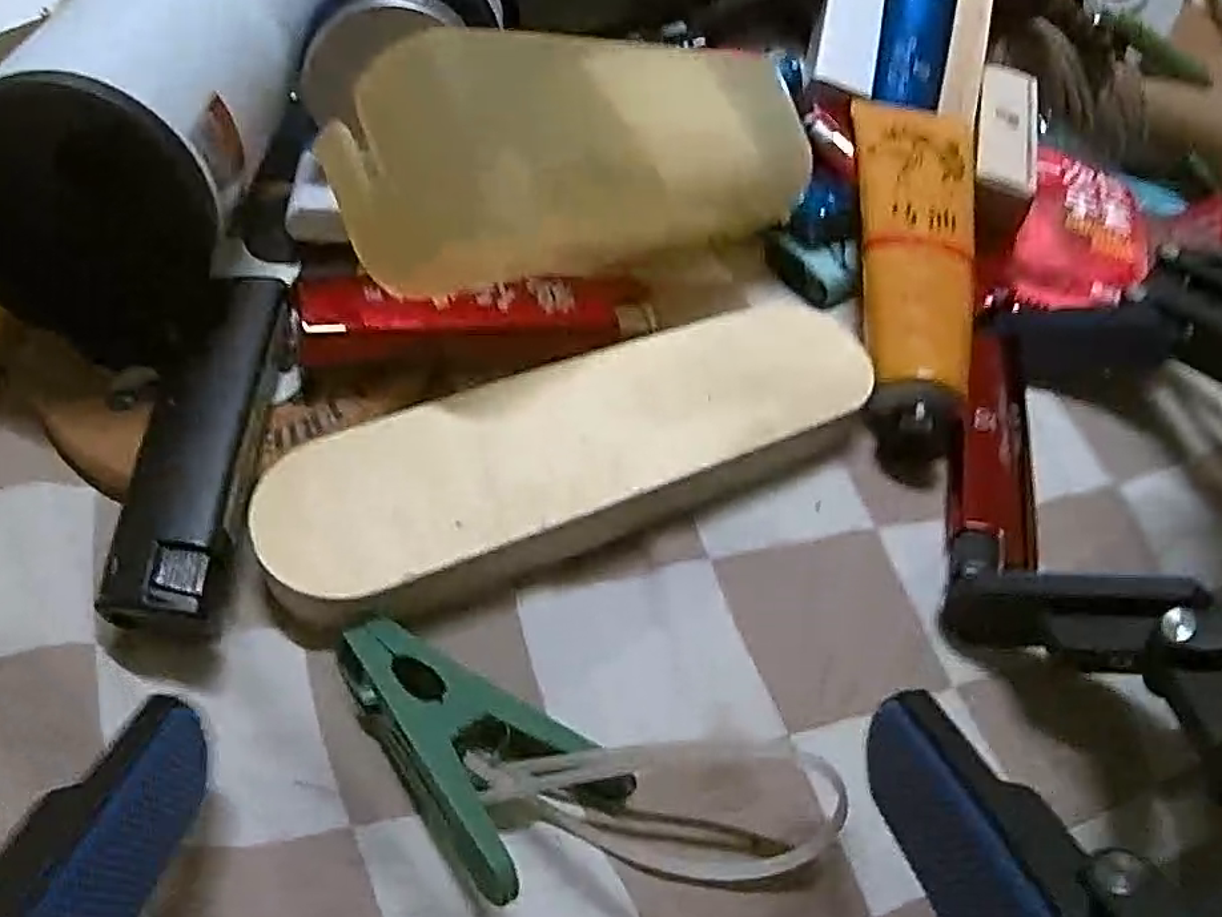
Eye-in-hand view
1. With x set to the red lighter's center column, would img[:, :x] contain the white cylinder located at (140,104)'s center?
yes
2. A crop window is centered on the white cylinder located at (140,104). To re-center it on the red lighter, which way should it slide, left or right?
right
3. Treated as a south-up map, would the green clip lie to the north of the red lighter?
yes
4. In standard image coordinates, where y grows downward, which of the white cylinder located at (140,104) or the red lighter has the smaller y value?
the white cylinder
